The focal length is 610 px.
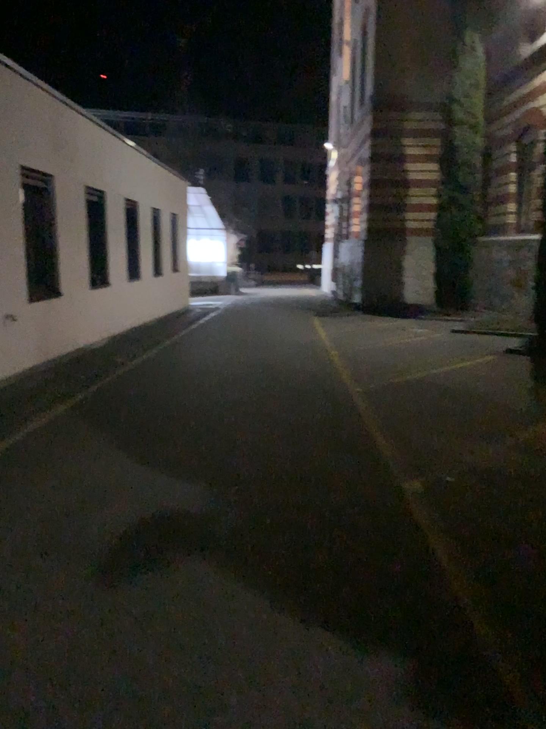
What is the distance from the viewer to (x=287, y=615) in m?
2.67

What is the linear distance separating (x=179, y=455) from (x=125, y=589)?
2.11 m

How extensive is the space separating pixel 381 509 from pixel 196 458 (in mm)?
1687

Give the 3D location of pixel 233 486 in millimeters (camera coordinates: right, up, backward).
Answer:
(-273, -919, -4289)

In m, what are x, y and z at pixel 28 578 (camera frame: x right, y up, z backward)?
(-1.22, -1.11, -3.04)

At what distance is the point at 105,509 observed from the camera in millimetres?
3893

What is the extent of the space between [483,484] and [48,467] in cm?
330

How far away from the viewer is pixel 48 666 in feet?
7.64

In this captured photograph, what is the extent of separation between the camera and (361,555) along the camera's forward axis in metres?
3.24

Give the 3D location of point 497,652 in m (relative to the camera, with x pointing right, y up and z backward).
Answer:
(0.89, -1.17, -2.41)

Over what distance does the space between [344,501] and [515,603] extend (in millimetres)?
1411

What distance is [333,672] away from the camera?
2.29 m

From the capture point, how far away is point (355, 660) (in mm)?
2355

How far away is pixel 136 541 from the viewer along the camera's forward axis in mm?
3430

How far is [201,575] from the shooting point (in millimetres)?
3025

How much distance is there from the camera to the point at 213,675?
89.4 inches
